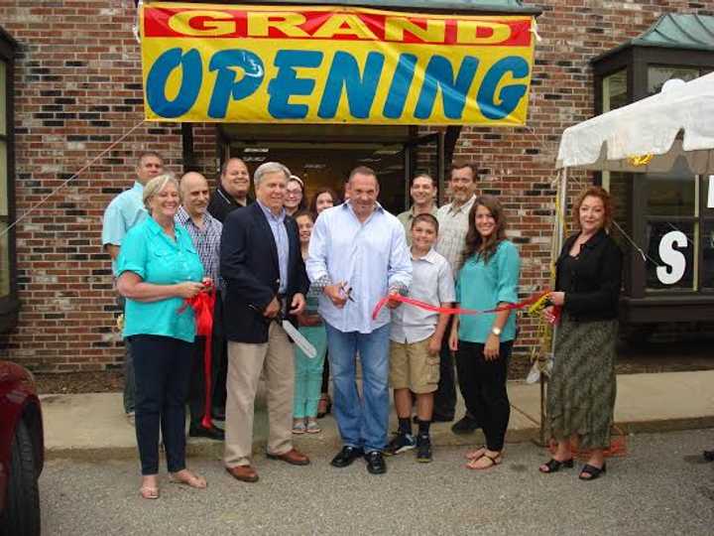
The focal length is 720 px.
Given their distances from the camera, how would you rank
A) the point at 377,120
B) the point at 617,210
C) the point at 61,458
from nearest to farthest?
1. the point at 61,458
2. the point at 377,120
3. the point at 617,210

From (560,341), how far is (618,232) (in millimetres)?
3232

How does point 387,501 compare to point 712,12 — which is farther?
point 712,12

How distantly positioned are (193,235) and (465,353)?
187 cm

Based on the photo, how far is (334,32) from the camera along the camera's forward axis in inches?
215

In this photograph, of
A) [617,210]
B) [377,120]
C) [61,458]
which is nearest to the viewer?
[61,458]

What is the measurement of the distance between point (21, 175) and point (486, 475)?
4895 mm

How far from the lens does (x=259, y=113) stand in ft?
18.2

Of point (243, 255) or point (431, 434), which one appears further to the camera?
point (431, 434)

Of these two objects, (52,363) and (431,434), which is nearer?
(431,434)

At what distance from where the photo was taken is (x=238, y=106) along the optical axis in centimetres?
550

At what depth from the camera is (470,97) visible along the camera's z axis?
5734 mm

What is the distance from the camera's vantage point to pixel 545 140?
7238 mm

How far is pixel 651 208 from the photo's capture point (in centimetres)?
709

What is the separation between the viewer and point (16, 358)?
660 centimetres

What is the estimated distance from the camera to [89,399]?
583 cm

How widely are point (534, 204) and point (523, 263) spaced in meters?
0.60

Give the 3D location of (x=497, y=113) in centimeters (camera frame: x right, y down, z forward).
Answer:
(114, -125, 579)

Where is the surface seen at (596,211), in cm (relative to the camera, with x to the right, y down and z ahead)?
(141, -33, 422)

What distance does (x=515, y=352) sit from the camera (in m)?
7.34

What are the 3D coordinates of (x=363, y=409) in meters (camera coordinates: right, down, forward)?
(0.04, 0.89, 4.49)

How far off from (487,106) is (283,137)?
2359 mm

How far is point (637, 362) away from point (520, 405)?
2.33 meters
